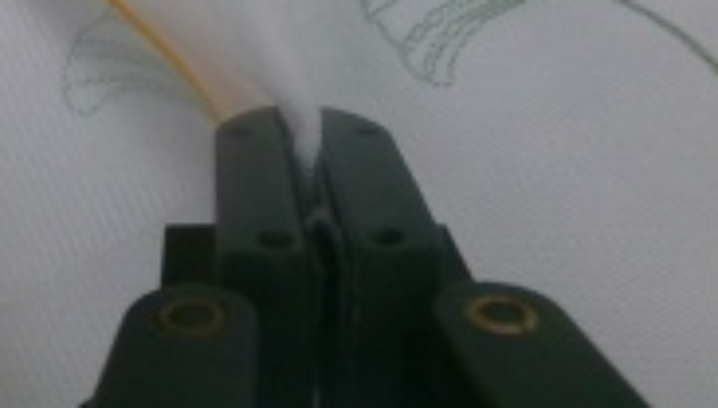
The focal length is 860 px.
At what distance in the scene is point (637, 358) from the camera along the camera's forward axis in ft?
0.43

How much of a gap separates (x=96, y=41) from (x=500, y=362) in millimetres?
75

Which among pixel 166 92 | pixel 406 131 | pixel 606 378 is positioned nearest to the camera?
pixel 606 378

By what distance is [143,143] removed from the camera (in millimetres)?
120

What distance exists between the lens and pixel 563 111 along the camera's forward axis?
5.27 inches

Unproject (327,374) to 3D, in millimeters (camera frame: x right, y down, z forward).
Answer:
(-3, 16, 84)

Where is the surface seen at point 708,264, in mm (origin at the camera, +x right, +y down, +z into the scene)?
(50, 8, 135)

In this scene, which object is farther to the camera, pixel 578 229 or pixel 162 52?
pixel 578 229

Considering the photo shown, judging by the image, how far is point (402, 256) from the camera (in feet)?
0.26

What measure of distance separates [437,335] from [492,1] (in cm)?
7.7

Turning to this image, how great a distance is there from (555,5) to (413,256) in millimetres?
72

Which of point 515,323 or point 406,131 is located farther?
point 406,131

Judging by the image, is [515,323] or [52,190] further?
[52,190]

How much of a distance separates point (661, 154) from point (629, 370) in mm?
32

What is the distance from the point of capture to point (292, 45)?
11.4 cm

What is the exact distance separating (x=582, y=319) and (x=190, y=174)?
0.06 meters

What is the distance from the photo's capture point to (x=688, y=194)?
136 mm

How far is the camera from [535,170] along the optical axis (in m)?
0.13

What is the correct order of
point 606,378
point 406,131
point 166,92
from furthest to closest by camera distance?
point 406,131 > point 166,92 > point 606,378

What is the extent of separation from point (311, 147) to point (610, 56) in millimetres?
56

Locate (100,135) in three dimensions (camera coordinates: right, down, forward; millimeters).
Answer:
(-38, -10, 121)

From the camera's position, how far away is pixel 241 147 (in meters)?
0.09

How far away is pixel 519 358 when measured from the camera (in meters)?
0.07
